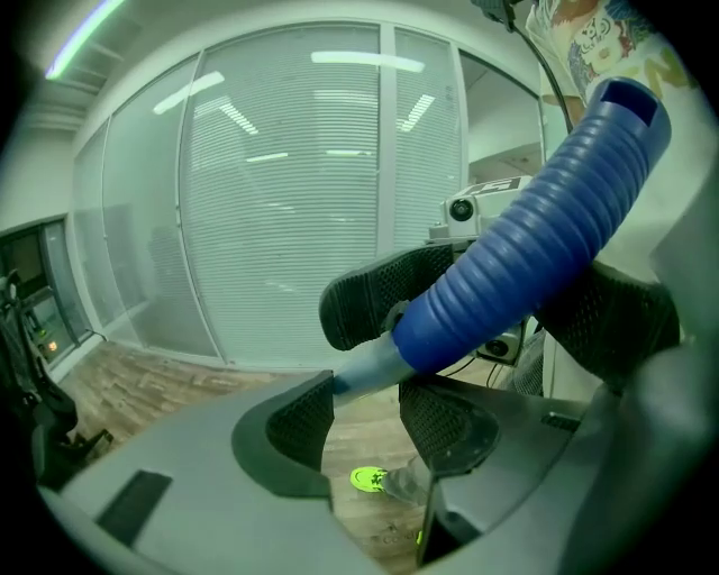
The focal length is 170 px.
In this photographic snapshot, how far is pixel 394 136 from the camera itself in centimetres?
71.8

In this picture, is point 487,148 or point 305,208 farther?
point 487,148

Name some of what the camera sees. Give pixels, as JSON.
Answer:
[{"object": "handle", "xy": [354, 374]}, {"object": "blue grip", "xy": [528, 242]}]

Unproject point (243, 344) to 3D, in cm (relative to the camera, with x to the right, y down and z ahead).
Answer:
(-89.8, 43.4, 107.5)

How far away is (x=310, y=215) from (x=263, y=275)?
1.479 ft

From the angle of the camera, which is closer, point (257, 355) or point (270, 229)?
point (270, 229)

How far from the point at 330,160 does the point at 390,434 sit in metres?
1.53

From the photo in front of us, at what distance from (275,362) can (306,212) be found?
3.602 ft

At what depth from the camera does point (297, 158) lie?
0.72m

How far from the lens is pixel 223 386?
969 millimetres

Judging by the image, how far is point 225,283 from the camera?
903 millimetres

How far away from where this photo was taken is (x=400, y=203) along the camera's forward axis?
2.838 feet

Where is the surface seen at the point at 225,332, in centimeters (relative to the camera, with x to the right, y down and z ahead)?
(-102.3, 34.7, 102.8)

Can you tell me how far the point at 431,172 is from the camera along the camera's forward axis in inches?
32.04

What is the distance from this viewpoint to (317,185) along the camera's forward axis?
2.574ft

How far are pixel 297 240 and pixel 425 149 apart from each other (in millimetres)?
876

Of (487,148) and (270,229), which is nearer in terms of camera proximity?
(270,229)

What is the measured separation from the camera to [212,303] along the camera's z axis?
938 mm
